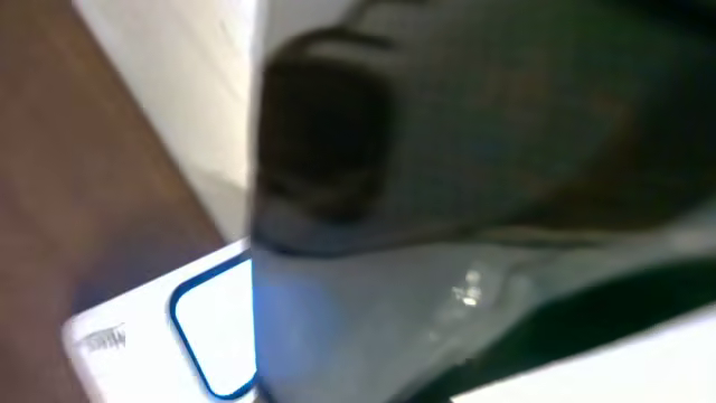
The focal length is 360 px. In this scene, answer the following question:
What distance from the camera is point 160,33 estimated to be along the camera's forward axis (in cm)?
25.5

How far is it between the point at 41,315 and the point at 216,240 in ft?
0.417

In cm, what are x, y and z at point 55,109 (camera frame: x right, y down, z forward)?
(-20.0, -6.1, 24.0)

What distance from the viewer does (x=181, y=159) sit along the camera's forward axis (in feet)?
0.972

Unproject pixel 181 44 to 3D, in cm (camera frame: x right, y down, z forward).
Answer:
(-12.1, -10.9, 25.3)

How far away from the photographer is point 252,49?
23.7cm

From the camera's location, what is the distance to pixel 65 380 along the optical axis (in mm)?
199

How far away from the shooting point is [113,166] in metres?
0.259

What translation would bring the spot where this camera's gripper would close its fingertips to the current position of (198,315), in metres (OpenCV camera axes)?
(-0.087, 0.030, 0.108)

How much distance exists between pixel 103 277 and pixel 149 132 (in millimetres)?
120

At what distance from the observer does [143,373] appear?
0.600ft

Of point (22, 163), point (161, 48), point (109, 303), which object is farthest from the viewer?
point (161, 48)

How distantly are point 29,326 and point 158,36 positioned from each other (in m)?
0.198

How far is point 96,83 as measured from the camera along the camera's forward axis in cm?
26.9

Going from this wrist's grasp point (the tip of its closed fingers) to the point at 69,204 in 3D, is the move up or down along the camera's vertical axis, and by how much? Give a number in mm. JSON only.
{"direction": "up", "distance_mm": 32}

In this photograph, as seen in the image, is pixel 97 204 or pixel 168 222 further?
pixel 168 222

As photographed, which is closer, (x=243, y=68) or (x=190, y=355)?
(x=190, y=355)

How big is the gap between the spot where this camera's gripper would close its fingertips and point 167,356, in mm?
143

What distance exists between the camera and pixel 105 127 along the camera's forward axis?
26.3cm

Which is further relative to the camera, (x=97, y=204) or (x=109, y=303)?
(x=97, y=204)

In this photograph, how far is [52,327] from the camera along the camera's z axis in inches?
7.93

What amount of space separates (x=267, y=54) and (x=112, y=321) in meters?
0.179

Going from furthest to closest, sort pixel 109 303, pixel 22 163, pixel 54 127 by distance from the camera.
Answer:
pixel 54 127 > pixel 22 163 > pixel 109 303

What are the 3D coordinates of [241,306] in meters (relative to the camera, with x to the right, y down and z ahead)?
(-0.069, 0.064, 0.219)

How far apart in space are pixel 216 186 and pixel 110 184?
7.2 cm

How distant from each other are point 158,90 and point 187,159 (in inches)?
2.21
